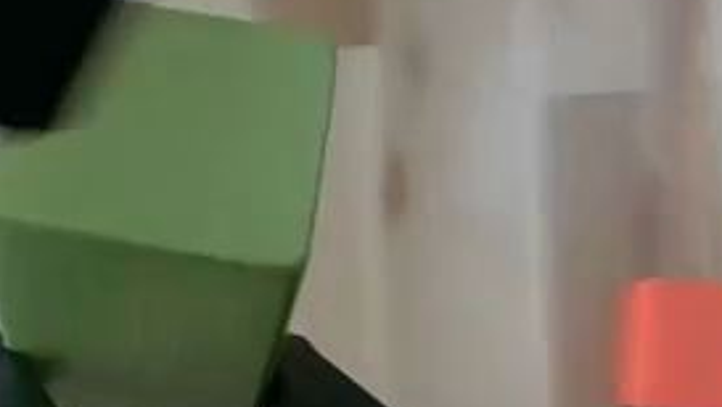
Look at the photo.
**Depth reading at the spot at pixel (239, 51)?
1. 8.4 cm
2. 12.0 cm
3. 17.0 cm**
1. 8.4 cm

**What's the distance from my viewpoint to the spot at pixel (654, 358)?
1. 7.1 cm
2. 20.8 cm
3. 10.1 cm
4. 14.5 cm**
2. 20.8 cm

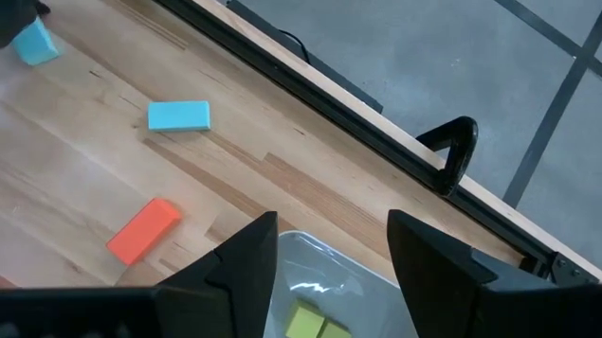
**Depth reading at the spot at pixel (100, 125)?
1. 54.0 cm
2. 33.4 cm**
2. 33.4 cm

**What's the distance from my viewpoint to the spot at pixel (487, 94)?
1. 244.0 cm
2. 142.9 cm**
2. 142.9 cm

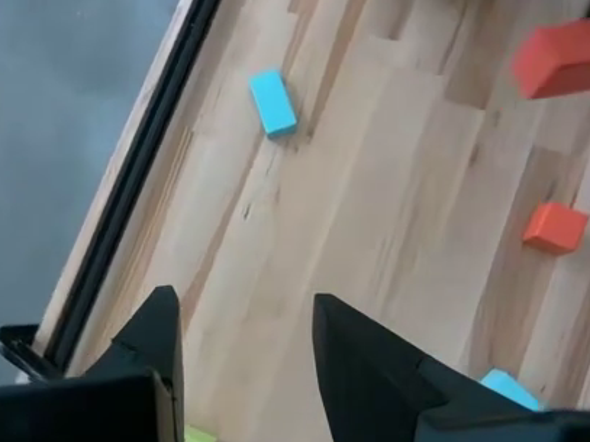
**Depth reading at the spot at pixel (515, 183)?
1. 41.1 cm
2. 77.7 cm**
1. 41.1 cm

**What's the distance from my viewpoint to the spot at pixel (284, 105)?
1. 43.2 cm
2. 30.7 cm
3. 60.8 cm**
1. 43.2 cm

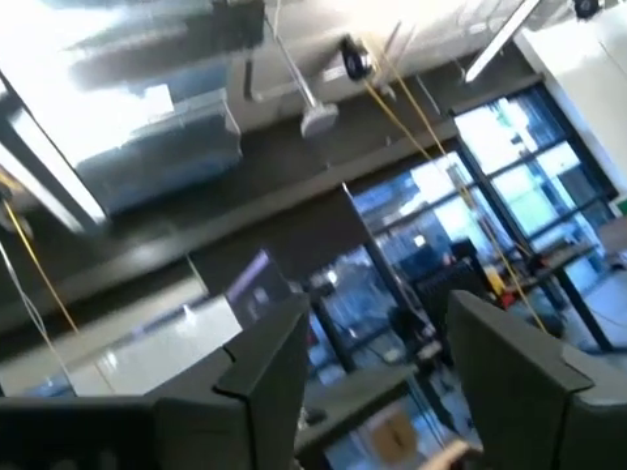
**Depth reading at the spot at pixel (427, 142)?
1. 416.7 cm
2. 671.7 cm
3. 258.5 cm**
1. 416.7 cm

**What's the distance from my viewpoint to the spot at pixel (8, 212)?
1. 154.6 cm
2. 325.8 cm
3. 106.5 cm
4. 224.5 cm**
2. 325.8 cm

